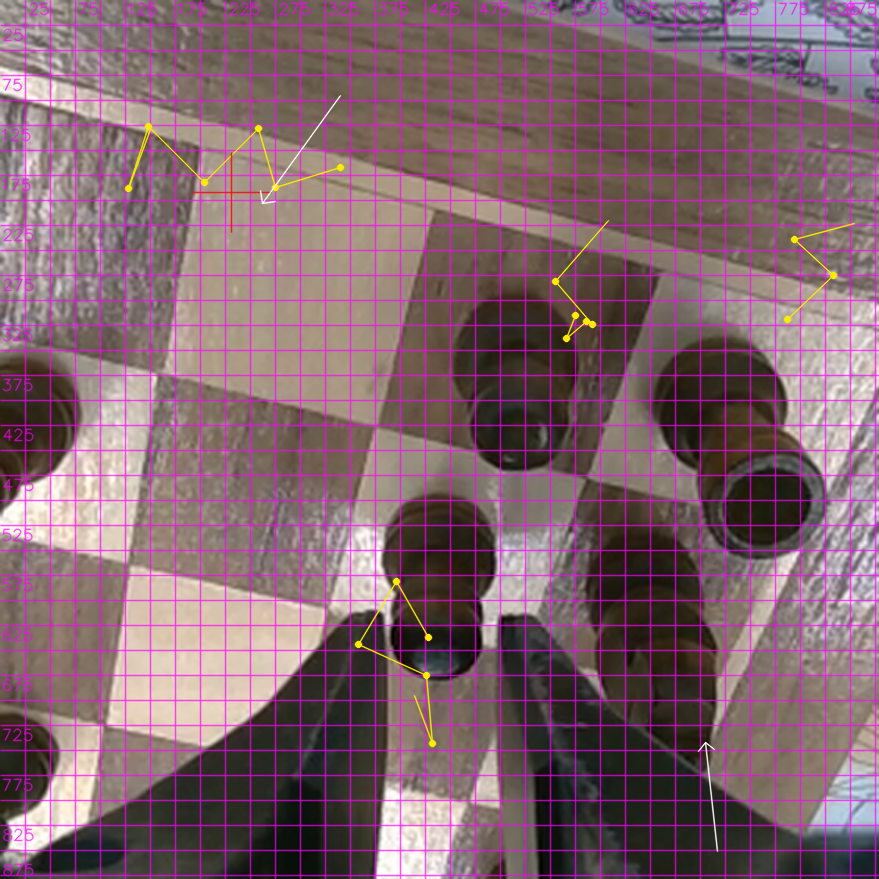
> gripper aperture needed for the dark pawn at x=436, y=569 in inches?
approx. 0.5 in
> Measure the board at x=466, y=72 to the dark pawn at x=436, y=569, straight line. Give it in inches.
approx. 2.5 in
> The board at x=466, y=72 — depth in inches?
approx. 5.3 in
